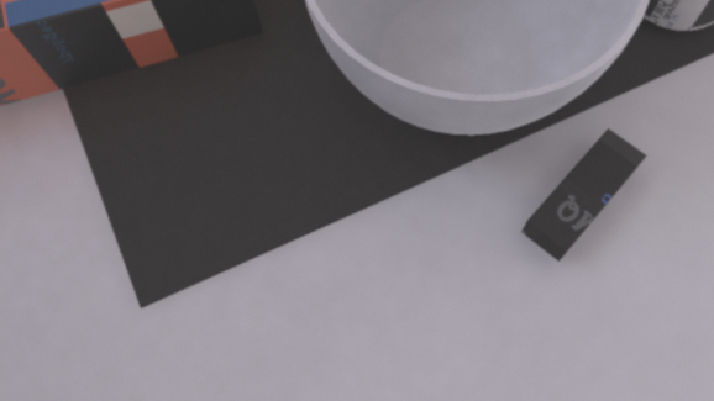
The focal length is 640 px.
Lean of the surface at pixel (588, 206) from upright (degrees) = 90
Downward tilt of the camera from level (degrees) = 66
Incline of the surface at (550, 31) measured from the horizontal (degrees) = 54
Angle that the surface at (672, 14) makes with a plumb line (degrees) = 0
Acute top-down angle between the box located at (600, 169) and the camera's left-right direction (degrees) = 47
